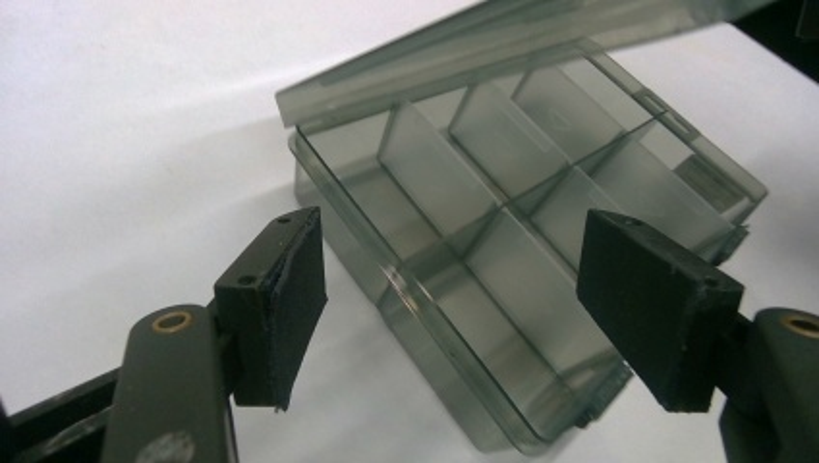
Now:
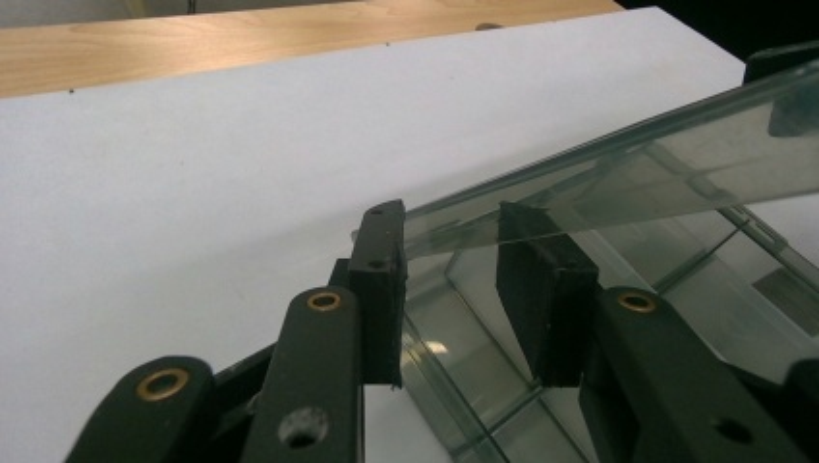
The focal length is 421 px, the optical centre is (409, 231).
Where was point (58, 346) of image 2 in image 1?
out of view
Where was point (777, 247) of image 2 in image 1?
[691, 137]
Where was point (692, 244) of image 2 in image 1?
[612, 126]
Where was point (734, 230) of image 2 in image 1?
[651, 118]
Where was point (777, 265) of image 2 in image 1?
[689, 151]
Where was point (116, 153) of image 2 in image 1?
[22, 33]
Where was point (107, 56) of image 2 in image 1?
out of view
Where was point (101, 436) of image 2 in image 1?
on the gripper
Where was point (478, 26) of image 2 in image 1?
out of view
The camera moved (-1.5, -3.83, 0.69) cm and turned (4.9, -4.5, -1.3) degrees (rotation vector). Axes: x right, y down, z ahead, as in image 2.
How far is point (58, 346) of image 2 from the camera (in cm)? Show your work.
Match in image 1: out of view, so can't triangulate
Estimated depth ~ 14.8 cm
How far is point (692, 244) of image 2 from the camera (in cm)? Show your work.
Match in image 1: (612, 126)
Lens distortion: small
Without the rotation = (612, 126) rotated by (-4.9, 4.5, 1.3) degrees = (652, 165)
Shift in y = 165 - 244 = -79 px
Pixels from centre = 165 - 231 = -66 px
Depth = (focal length * move down - pixels from centre * move ahead) / shift = (421 * (-3.83) - (-66) * 0.69) / (-79) = (-1612.43 - (-45.54)) / (-79) = -1566.89 / (-79) = 19.8 cm
